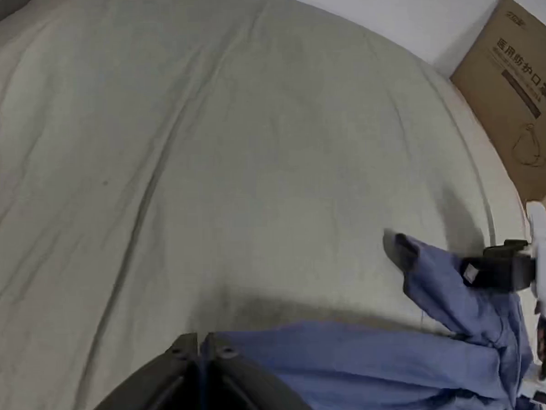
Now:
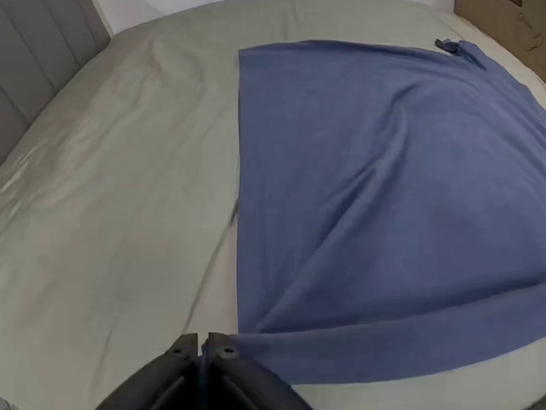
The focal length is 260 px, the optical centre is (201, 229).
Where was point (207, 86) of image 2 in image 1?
[16, 194]
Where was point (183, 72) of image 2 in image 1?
[13, 129]
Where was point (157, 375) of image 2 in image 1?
on the gripper
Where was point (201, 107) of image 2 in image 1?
out of view
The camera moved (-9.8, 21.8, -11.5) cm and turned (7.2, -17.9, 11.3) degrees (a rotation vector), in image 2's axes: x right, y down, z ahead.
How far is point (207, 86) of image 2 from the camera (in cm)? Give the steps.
In image 1: (16, 194)
Lens distortion: too large to triangulate
Estimated depth ≈ 32.7 cm
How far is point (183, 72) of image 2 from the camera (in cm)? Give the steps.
In image 1: (13, 129)
Lens distortion: too large to triangulate
Estimated depth ≈ 37.7 cm
